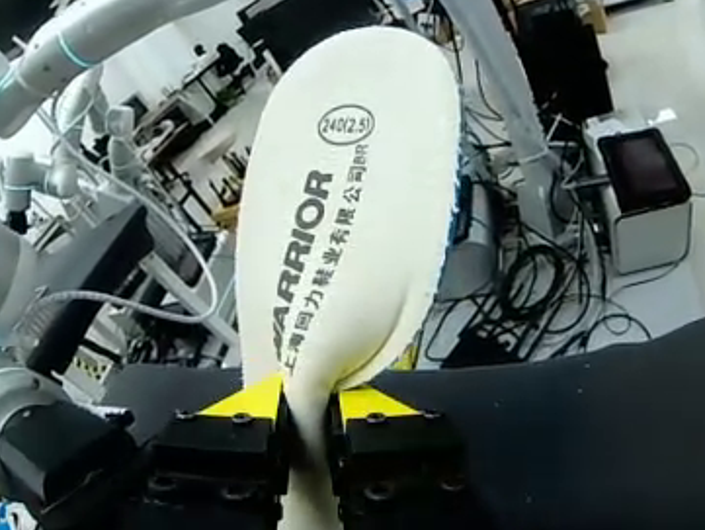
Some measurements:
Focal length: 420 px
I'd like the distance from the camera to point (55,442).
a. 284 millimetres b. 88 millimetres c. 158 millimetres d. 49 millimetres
c.

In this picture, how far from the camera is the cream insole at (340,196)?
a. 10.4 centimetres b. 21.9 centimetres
a.

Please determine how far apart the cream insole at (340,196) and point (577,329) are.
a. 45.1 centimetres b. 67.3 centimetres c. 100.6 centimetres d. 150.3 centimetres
c.

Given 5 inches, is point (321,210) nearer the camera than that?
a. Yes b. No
a.

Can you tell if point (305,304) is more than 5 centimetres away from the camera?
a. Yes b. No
a.

